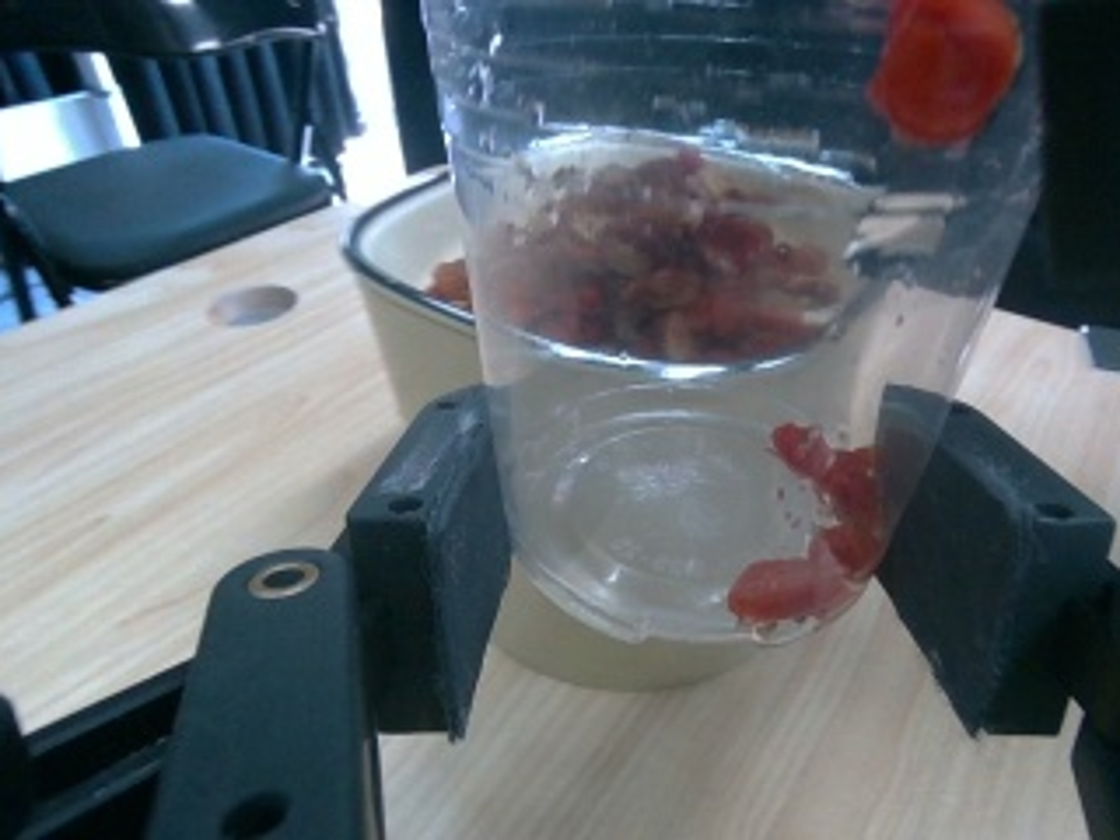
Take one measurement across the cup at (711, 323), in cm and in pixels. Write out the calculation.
True size ≈ 5.1 cm
Opposite edges: (477, 323), (981, 323)
Apparent size = 981 - 477 = 504 px
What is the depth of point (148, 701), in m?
0.065
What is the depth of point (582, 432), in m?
0.079
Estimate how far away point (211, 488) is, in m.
0.315
